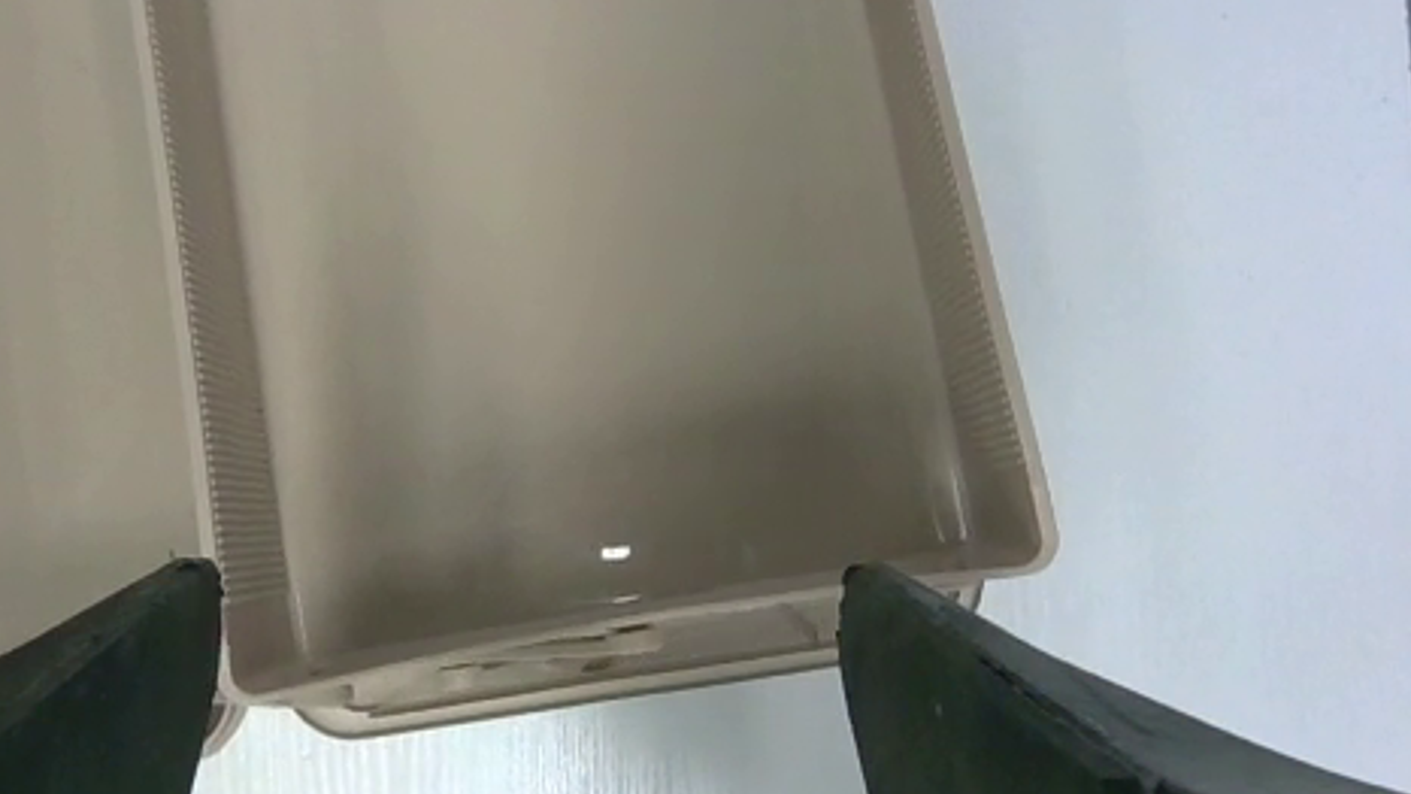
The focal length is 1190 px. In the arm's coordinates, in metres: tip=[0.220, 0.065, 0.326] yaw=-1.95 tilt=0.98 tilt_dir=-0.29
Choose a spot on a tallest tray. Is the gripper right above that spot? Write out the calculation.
Tallest tray: at (552, 162)
Where the gripper would land: (599, 582)
Offset right in the image ≈ -0.011 m
Offset up in the image ≈ 0.099 m
Image right, in the arm's axes = (cos(yaw), sin(yaw)) = (cos(-1.95), sin(-1.95)) = (-0.370, -0.929)
Image up, in the arm's axes = (-sin(yaw), cos(yaw)) = (0.929, -0.370)
Move = offset right × image right + offset up × image up = -0.011 × (-0.370, -0.929) + 0.099 × (0.929, -0.370) = (0.096, -0.026) m
New position = tip + move = (0.220, 0.065) + (0.096, -0.026) = (0.316, 0.039) m
Distance to move = √(0.096² + (-0.026)²) = 0.099 m
Lined up (within 0.02 m)? 0.099 ≥ 0.02, so no
